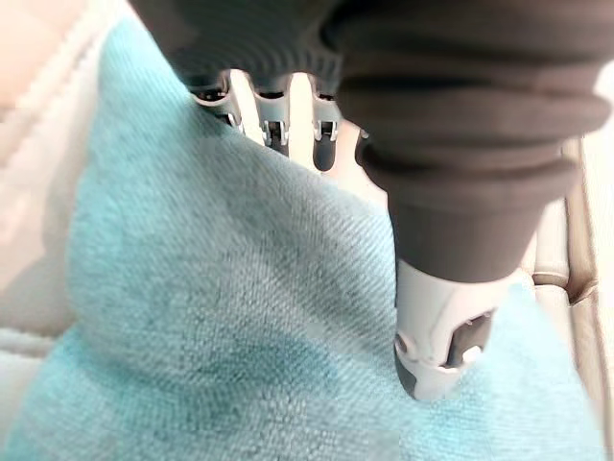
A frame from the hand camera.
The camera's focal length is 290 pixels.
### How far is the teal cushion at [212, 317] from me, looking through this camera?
Roughly 110 mm.

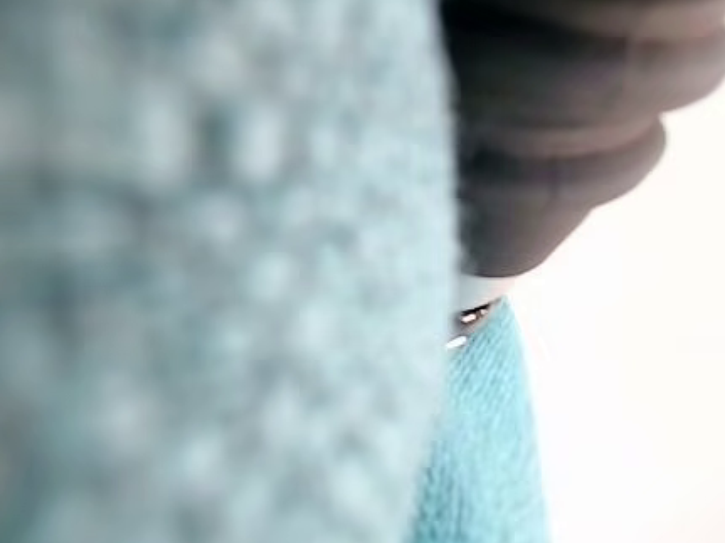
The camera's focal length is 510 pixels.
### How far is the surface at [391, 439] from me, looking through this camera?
Roughly 82 mm.

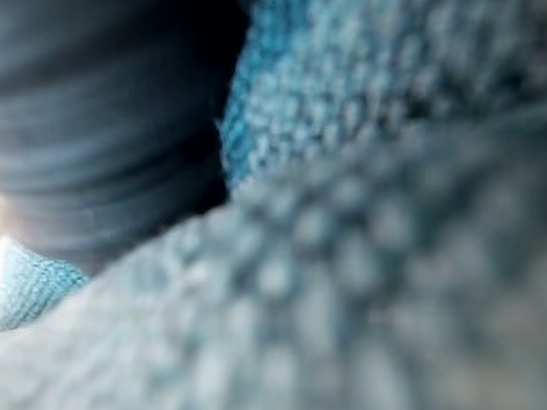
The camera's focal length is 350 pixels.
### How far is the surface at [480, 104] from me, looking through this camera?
Roughly 42 mm.

